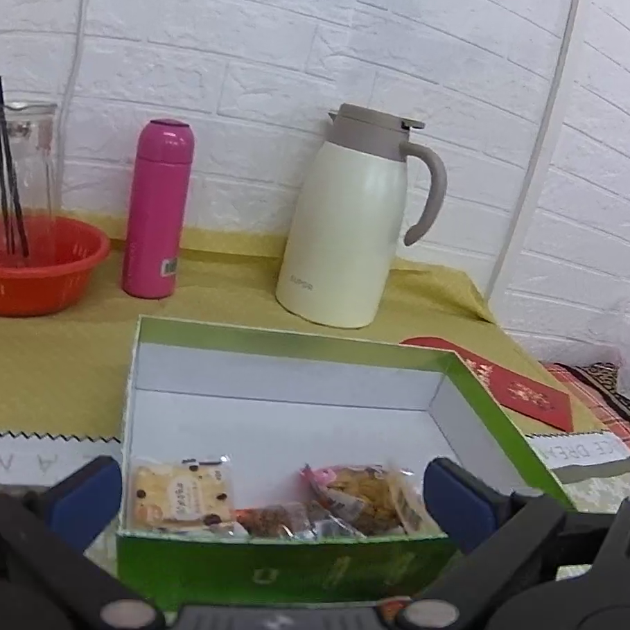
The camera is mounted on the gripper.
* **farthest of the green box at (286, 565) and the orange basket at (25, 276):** The orange basket.
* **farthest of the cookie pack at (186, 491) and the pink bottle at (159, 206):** The pink bottle.
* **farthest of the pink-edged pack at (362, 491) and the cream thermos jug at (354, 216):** The cream thermos jug.
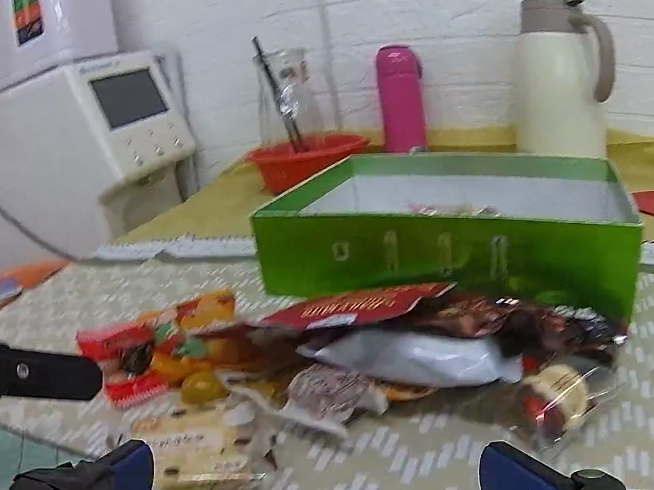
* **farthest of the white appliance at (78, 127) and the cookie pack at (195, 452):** The white appliance.
